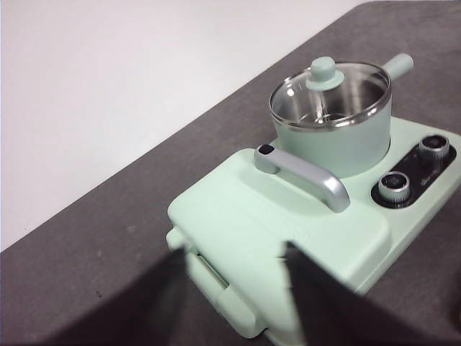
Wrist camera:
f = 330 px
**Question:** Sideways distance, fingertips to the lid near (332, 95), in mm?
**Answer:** right 131 millimetres

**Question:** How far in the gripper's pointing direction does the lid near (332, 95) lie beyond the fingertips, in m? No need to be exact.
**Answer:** around 0.35 metres

